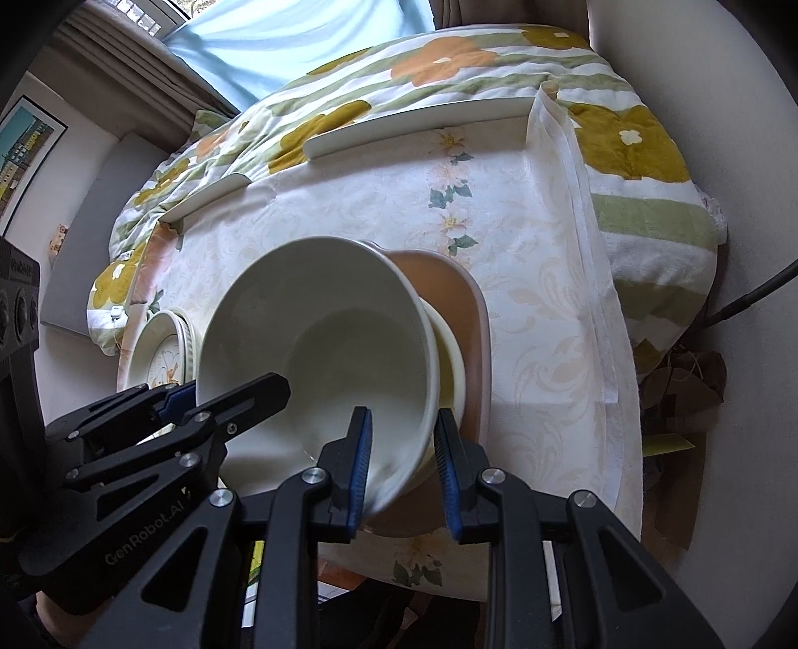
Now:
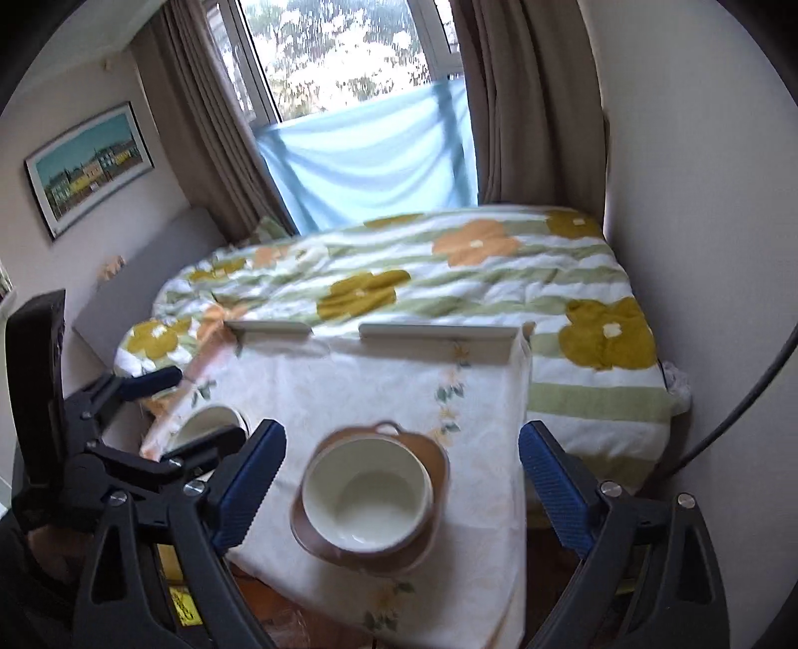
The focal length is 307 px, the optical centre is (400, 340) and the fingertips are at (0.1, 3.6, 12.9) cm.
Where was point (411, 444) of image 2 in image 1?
[401, 264]
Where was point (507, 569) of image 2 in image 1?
[600, 473]
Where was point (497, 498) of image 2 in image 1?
[563, 348]
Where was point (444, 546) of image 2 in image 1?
[494, 444]
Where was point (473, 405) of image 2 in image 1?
[489, 206]
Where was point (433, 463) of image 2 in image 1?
[449, 297]
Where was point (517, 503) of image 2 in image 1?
[607, 356]
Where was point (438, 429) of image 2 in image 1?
[443, 246]
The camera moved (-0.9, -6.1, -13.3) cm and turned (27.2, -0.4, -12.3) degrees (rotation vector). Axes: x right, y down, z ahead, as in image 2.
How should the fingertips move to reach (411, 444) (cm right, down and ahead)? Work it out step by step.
In image 1: (401, 264)
Lens distortion: too large to triangulate
Estimated depth ≈ 28.3 cm
Right of the camera ≈ 1.1 cm
Down from the camera ≈ 10.1 cm
Offset = (right, down, depth) - fingertips = (1.1, 10.1, 28.3) - (0.1, 3.6, 12.9) = (1.0, 6.5, 15.4) cm
Would the fingertips close on that exact spot? no
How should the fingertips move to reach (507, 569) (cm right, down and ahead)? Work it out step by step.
In image 1: (600, 473)
Lens distortion: too large to triangulate
Estimated depth ≈ 21.8 cm
Right of the camera ≈ 10.3 cm
Down from the camera ≈ 22.0 cm
Offset = (right, down, depth) - fingertips = (10.3, 22.0, 21.8) - (0.1, 3.6, 12.9) = (10.2, 18.4, 8.9) cm
Would the fingertips close on that exact spot? no
